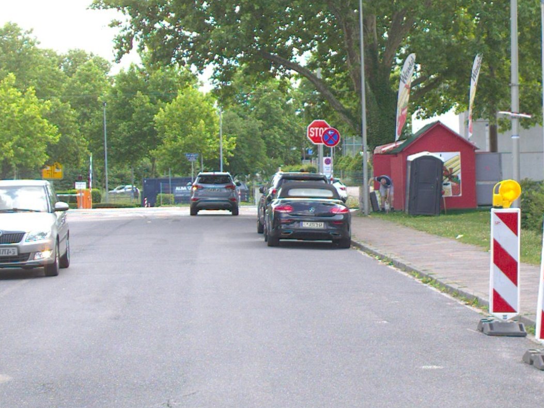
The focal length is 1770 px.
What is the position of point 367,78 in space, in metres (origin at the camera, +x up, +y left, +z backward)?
(4.63, -3.55, -65.72)

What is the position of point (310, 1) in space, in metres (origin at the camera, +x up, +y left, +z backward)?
(6.98, -1.33, -61.43)

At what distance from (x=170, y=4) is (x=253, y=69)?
5.12 meters

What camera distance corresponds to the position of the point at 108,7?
2700 inches

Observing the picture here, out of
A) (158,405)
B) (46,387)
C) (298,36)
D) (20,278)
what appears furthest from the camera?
(298,36)

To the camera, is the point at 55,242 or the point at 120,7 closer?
the point at 55,242

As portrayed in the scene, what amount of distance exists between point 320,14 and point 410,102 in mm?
8943

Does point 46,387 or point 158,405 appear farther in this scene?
point 46,387

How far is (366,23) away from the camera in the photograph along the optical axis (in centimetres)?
6482

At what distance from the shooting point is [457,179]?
197 ft

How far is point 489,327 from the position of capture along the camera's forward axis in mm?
17739

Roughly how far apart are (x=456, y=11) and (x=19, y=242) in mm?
34875

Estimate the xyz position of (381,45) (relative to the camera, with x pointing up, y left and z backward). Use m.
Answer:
(5.97, -4.12, -66.94)

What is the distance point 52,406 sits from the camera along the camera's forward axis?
11.7 meters

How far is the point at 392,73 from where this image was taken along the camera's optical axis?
219 feet

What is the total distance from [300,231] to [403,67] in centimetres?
2964

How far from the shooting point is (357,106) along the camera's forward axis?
6794 cm

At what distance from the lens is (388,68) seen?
220 ft

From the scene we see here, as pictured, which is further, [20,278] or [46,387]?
[20,278]

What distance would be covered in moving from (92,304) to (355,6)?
44.0m

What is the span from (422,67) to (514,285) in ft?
150

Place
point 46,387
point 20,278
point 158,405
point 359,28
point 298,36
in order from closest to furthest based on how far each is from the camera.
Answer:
point 158,405, point 46,387, point 20,278, point 359,28, point 298,36

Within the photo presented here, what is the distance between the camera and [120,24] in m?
69.4
